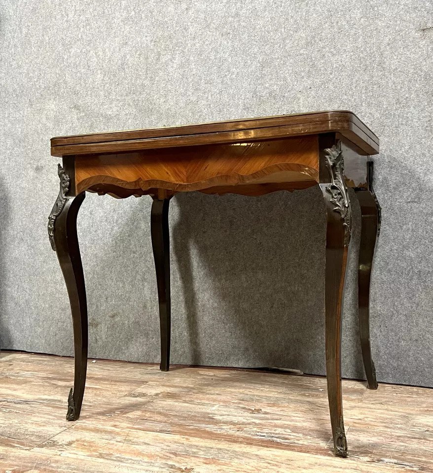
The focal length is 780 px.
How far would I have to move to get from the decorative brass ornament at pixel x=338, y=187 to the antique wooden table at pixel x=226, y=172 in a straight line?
I'd say 0.9ft.
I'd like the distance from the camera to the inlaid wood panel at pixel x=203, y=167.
Depth: 6.4ft.
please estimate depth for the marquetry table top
Roughly 6.2ft.
